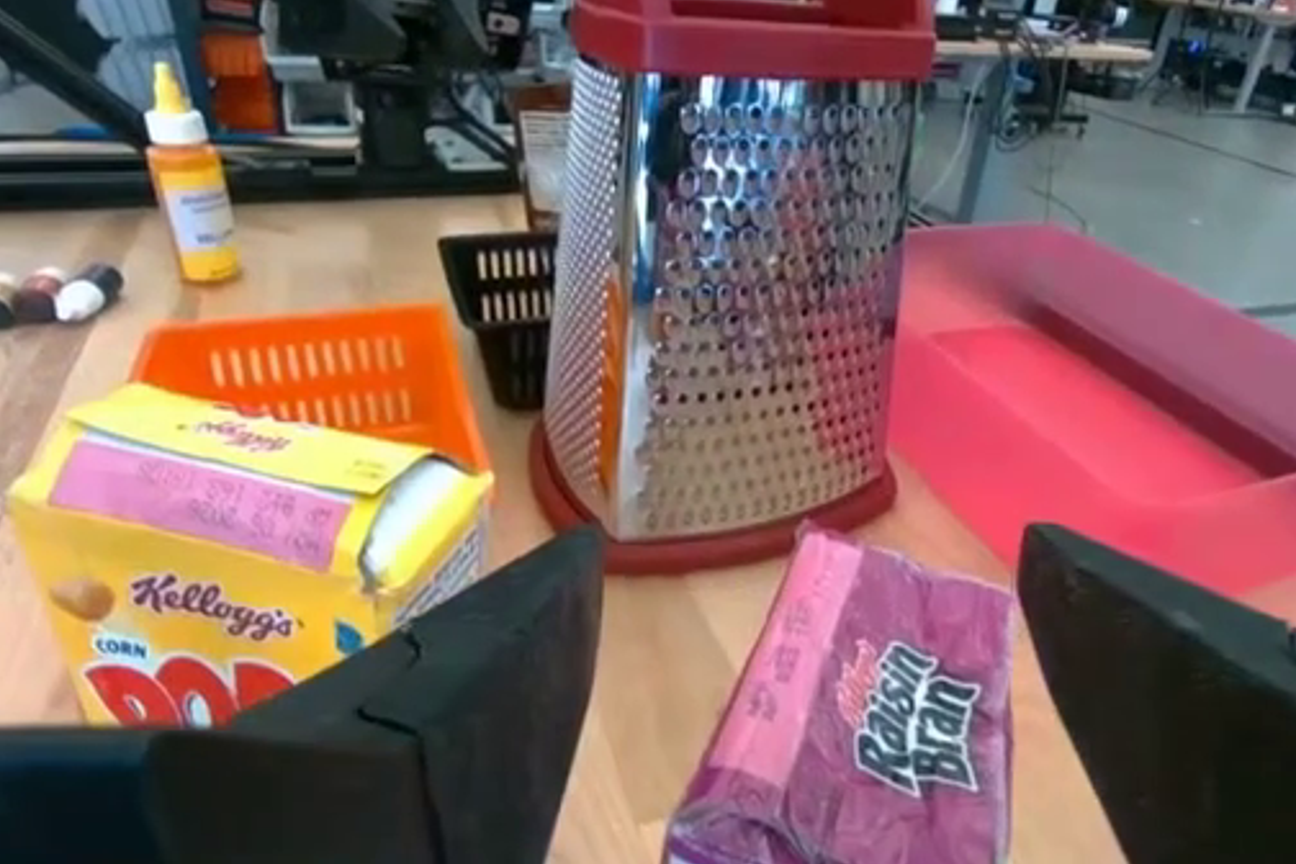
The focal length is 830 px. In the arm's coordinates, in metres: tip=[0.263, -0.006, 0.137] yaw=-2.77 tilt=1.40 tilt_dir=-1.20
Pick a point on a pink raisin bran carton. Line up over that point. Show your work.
Pink raisin bran carton: at (855, 780)
Spot straight below the gripper: (794, 682)
Offset right in the image ≈ 0.007 m
Offset up in the image ≈ -0.016 m
Image right, in the arm's axes = (cos(yaw), sin(yaw)) = (cos(-2.77), sin(-2.77)) = (-0.932, -0.363)
Image up, in the arm's axes = (-sin(yaw), cos(yaw)) = (0.363, -0.932)
Move = offset right · image right + offset up · image up = 0.007 · (-0.932, -0.363) + (-0.016) · (0.363, -0.932) = (-0.012, 0.012) m
Goal = tip + move = (0.263, -0.006) + (-0.012, 0.012) = (0.251, 0.006) m
Length of the move = √((-0.012)² + 0.012²) = 0.017 m
Lined up to begin with (within 0.02 m)? 0.017 < 0.02, so yes
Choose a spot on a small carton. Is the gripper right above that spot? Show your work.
Small carton: at (243, 538)
Spot straight below the gripper: (794, 682)
Offset right in the image ≈ -0.092 m
Offset up in the image ≈ 0.024 m
Image right, in the arm's axes = (cos(yaw), sin(yaw)) = (cos(-2.77), sin(-2.77)) = (-0.932, -0.363)
Image up, in the arm's axes = (-sin(yaw), cos(yaw)) = (0.363, -0.932)
Move = offset right · image right + offset up · image up = -0.092 · (-0.932, -0.363) + 0.024 · (0.363, -0.932) = (0.094, 0.011) m
Goal = tip + move = (0.263, -0.006) + (0.094, 0.011) = (0.357, 0.005) m
Length of the move = √(0.094² + 0.011²) = 0.095 m
Lined up (within 0.02 m)? 0.095 ≥ 0.02, so no
